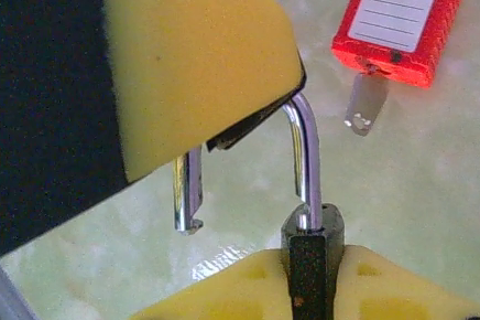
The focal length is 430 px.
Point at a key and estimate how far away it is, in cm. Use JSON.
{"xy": [364, 107], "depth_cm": 17.9}
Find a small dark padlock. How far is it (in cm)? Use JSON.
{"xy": [312, 227], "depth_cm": 8.6}
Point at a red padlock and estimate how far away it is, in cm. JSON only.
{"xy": [400, 16], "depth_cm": 16.1}
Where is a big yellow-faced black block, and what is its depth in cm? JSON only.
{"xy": [168, 38], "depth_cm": 5.3}
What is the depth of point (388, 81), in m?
0.178
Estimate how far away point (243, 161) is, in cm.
19.6
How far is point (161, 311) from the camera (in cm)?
6.6
